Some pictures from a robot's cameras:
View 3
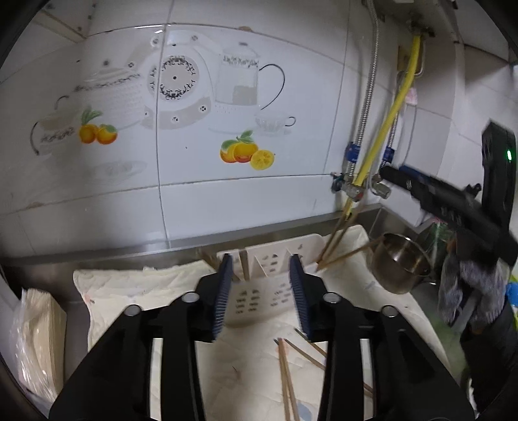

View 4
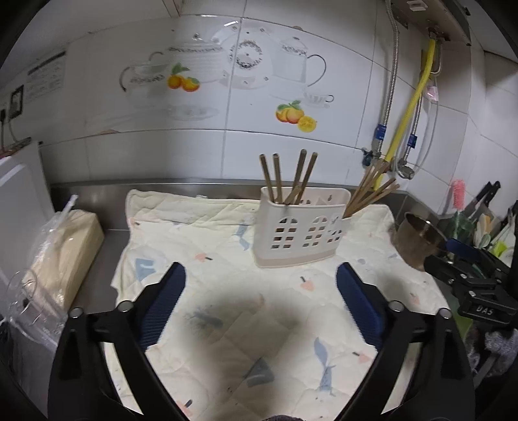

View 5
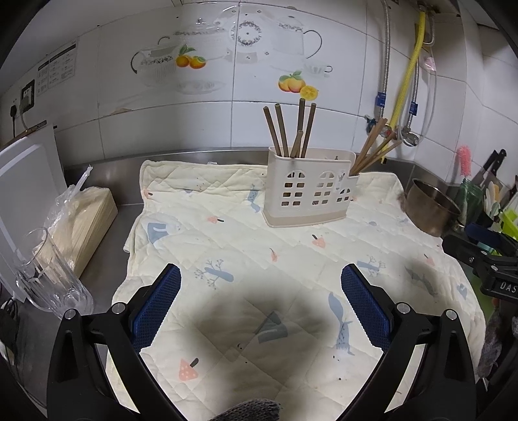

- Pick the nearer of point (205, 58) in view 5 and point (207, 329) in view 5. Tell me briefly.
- Pretty sure it's point (207, 329) in view 5.
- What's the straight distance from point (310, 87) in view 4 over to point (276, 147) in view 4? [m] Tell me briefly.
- ~0.158 m
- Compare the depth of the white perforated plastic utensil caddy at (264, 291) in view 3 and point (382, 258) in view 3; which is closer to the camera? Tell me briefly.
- That would be the white perforated plastic utensil caddy at (264, 291) in view 3.
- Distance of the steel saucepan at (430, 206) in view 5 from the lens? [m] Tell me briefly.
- Somewhere near 0.363 m.
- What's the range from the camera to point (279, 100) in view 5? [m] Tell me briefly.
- Point (279, 100) in view 5 sits about 0.404 m away.
